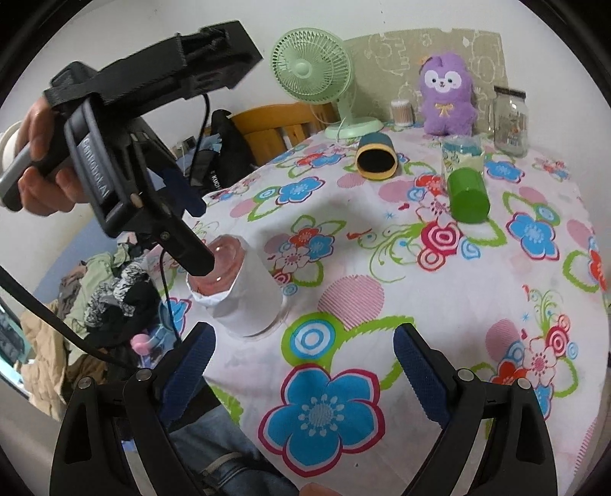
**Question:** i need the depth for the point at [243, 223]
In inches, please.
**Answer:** Its depth is about 14.9 inches.

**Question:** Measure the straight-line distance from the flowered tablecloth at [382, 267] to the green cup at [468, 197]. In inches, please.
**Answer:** That's roughly 5.0 inches.

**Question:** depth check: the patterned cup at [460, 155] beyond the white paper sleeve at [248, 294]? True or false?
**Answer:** true

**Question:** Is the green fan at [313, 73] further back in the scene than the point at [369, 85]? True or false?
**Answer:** false

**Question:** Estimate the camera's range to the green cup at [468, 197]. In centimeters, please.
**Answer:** Estimated at 20.0 centimeters.

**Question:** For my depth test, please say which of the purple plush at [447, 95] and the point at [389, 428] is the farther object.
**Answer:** The purple plush at [447, 95] is the farther one.

